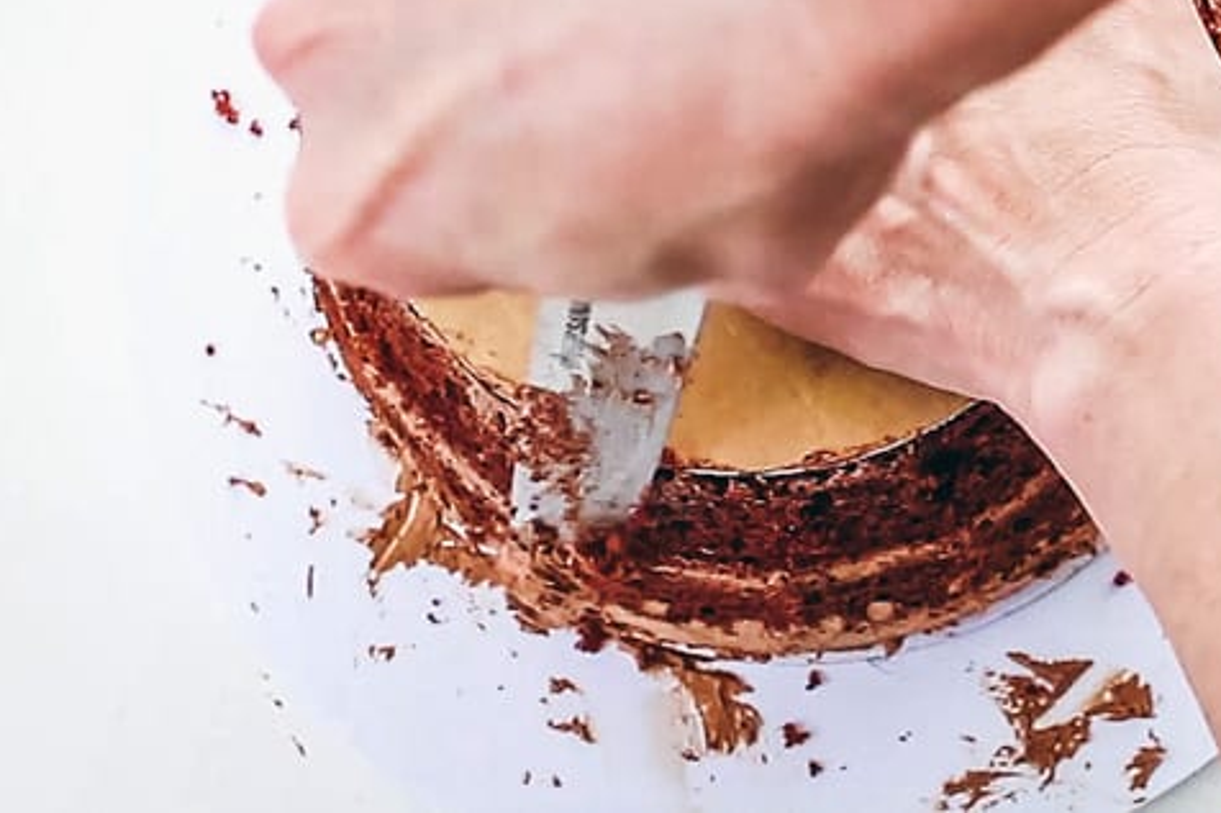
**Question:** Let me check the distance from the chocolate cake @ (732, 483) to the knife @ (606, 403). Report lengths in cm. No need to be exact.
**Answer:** Roughly 3 centimeters.

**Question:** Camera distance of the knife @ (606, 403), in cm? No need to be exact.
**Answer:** The camera is 60 centimeters from the knife @ (606, 403).

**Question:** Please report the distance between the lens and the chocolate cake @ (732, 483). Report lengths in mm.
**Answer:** Somewhere near 620 millimeters.

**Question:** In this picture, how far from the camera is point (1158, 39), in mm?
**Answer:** The camera is 594 millimeters from point (1158, 39).

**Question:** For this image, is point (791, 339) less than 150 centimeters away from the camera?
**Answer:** yes

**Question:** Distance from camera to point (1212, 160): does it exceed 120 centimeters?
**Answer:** no

